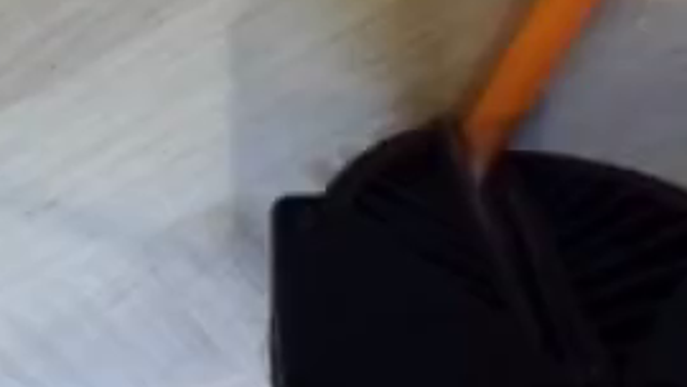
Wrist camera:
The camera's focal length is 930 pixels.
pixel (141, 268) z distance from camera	22.2 centimeters
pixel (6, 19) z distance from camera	18.8 centimeters
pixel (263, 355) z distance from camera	23.7 centimeters
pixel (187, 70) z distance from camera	19.7 centimeters
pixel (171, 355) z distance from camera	23.6 centimeters
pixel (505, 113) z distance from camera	20.2 centimeters
